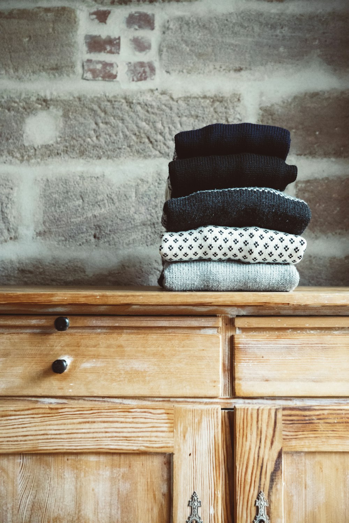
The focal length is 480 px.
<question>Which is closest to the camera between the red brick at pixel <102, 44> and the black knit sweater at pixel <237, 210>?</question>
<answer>the black knit sweater</answer>
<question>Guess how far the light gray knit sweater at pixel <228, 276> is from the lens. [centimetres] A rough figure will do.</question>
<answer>roughly 101 cm</answer>
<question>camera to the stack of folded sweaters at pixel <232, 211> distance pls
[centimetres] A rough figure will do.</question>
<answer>roughly 101 cm</answer>
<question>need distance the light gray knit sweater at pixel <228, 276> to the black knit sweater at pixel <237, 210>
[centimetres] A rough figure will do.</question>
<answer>roughly 14 cm</answer>
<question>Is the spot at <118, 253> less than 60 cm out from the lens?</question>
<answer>no</answer>
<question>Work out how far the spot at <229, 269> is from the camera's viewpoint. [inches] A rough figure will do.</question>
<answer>roughly 40 in</answer>
